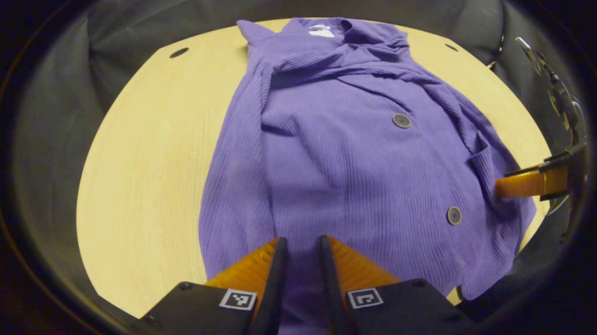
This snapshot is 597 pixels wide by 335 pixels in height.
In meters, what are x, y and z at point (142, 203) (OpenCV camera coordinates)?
(-0.189, 0.053, 0.173)

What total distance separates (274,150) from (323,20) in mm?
483

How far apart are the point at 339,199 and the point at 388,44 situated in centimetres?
31.7

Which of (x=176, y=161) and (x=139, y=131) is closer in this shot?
(x=176, y=161)

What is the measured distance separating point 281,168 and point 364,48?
0.891ft

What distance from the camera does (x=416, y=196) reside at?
0.164 m

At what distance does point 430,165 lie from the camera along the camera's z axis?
0.179 meters

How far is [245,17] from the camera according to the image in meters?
0.447

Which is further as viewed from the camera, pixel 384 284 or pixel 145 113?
pixel 145 113

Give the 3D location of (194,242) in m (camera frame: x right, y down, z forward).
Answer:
(-0.102, 0.084, 0.155)

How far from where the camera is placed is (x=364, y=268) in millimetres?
94

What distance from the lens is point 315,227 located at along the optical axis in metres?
0.158

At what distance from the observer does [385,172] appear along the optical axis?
17.5 cm

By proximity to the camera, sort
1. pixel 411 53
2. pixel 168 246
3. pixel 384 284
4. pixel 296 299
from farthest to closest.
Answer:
pixel 411 53 > pixel 168 246 > pixel 296 299 > pixel 384 284

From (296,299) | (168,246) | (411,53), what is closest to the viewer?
(296,299)

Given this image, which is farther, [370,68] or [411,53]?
[411,53]

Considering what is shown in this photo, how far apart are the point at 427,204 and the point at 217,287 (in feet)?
0.629

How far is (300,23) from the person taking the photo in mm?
343

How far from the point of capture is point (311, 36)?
0.278m

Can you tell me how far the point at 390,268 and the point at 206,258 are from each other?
0.161 meters

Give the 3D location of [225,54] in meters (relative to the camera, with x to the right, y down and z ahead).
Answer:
(-0.166, -0.286, 0.337)

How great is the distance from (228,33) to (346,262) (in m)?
0.670

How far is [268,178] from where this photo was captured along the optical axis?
18.0 cm
